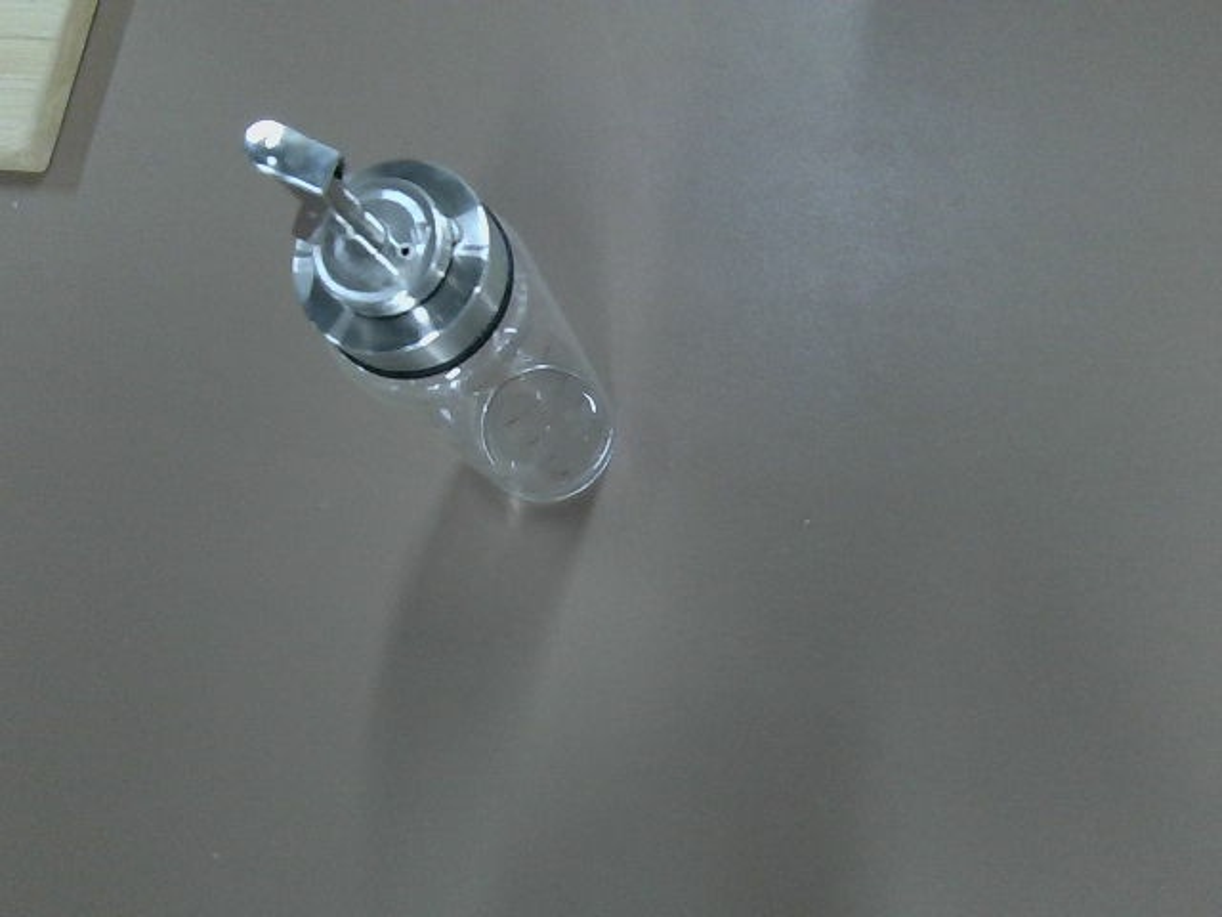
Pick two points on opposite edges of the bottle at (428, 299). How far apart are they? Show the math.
Real size ≈ 5.5 cm
Edges: (340, 362), (518, 237)
Size in pixels = √((518 − 340)² + (362 − 237)²) = 218 px
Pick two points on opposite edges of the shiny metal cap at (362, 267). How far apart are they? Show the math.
Real size ≈ 4.6 cm
Edges: (340, 350), (391, 164)
Size in pixels = √((391 − 340)² + (350 − 164)²) = 193 px
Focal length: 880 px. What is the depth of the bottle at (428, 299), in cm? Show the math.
Depth = focal length × real size ÷ size in pixels = 880 × 5.5 ÷ 218 = 22.2 cm
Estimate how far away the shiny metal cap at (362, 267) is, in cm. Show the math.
Depth = focal length × real size ÷ size in pixels = 880 × 4.6 ÷ 193 = 21.0 cm
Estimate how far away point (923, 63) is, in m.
0.382
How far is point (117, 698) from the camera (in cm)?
37.3
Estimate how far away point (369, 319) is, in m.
0.209
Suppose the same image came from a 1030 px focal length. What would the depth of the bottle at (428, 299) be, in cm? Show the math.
Depth = focal length × real size ÷ size in pixels = 1030 × 5.5 ÷ 218 = 26.0 cm
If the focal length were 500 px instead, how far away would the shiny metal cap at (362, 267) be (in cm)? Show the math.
Depth = focal length × real size ÷ size in pixels = 500 × 4.6 ÷ 193 = 11.9 cm
